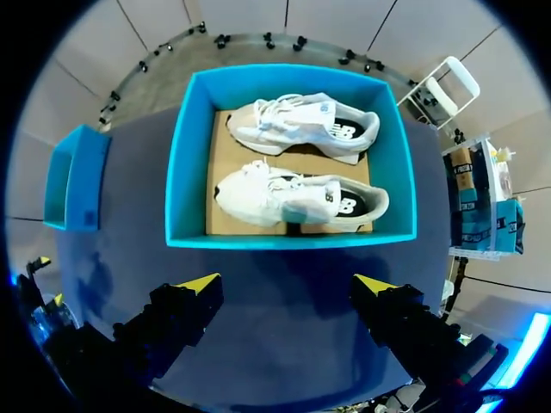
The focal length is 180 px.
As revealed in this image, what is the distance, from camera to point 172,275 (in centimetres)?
33.4

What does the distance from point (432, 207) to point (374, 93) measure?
343mm

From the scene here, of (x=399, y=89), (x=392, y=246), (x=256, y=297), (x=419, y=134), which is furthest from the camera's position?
(x=399, y=89)

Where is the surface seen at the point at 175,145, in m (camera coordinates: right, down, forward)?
(-0.166, -0.097, 0.217)

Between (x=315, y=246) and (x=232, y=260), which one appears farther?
(x=232, y=260)

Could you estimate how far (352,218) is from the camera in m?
0.28

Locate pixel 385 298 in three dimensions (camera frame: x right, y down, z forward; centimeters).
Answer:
(4.8, 4.3, 7.3)

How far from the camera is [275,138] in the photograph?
303 mm

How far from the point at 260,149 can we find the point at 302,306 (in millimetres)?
339

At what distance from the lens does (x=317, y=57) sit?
1.26 meters

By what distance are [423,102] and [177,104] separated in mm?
2475

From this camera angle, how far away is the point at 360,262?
36.5cm

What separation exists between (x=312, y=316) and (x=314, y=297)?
48 mm

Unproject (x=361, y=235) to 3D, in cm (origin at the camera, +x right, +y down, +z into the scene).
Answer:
(12.5, 4.1, 29.1)

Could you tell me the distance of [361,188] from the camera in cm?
28.9

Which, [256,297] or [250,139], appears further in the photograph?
[256,297]

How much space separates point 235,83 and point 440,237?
25.15 inches

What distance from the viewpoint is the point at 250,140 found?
1.054 feet

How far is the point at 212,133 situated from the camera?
1.161 feet

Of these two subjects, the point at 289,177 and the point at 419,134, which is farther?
the point at 419,134

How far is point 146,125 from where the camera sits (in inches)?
13.77

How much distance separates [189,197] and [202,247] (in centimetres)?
11.1

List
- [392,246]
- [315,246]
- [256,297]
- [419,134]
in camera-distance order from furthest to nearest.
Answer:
[419,134]
[392,246]
[256,297]
[315,246]
